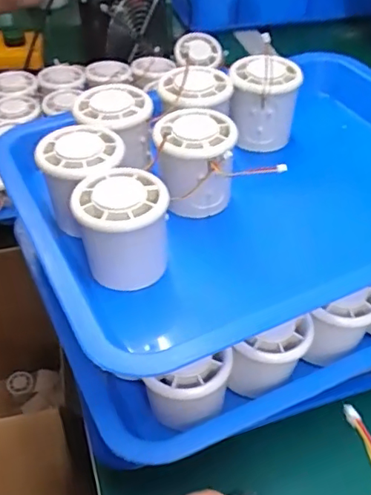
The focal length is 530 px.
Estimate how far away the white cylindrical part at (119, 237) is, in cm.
33.4
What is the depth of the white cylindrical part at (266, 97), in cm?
43.0
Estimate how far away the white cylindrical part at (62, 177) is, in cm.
36.4
